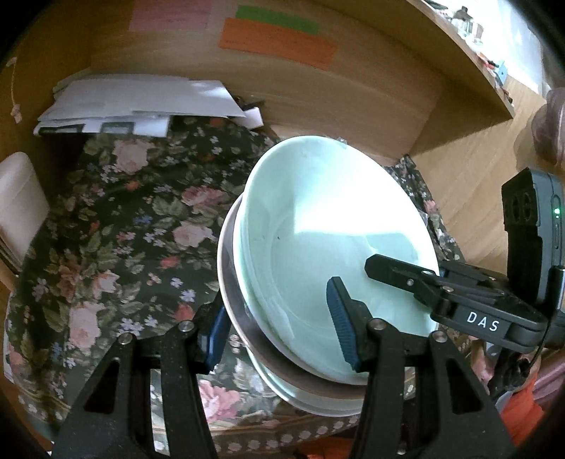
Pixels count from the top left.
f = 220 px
Q: What's the difference between how far the surface at (448,168) is and how far the surface at (393,261) is from the camera in inches? Roughly is fine. Just the number.
A: 10
Q: Work out how far the wooden panel @ (318,88) is from the camera's viewpoint. [inches] Roughly is fine. Just the number.
A: 14
Q: Of the two, the surface at (430,126) and the brown-rimmed bowl @ (302,374), which one is farther back?
A: surface at (430,126)
Q: What's the camera's distance to the surface at (103,182) in inches? Roughly is fine. Just the number.
A: 9
Q: Does the surface at (170,221) or the surface at (197,343) sit farther from the camera?
A: surface at (170,221)
Q: Find the distance between the surface at (170,221) and the surface at (430,126). [inches] Roughly is fine. Just the number.
A: 24
